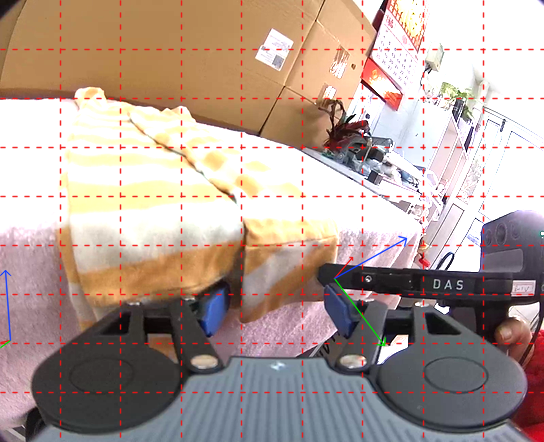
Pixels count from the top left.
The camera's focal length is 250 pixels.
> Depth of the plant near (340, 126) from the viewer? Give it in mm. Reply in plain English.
From where the picture was taken, the plant near (340, 126) is about 723 millimetres away.
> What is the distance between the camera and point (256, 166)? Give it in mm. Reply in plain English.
The z-distance from the camera to point (256, 166) is 256 millimetres.
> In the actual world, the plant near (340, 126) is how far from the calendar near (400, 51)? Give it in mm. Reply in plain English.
The real-world distance between the plant near (340, 126) and the calendar near (400, 51) is approximately 528 millimetres.
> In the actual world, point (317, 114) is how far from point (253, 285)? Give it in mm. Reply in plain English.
From point (317, 114) to point (253, 285) it is 703 millimetres.
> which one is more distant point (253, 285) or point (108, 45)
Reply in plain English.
Of the pair point (253, 285) and point (108, 45), the one farther out is point (108, 45).
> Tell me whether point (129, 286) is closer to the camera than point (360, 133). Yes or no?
Yes
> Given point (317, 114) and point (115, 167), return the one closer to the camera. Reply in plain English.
In this photo, of point (317, 114) and point (115, 167), the one closer to the camera is point (115, 167).
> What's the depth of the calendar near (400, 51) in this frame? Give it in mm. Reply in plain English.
From the lens, the calendar near (400, 51) is about 783 millimetres away.
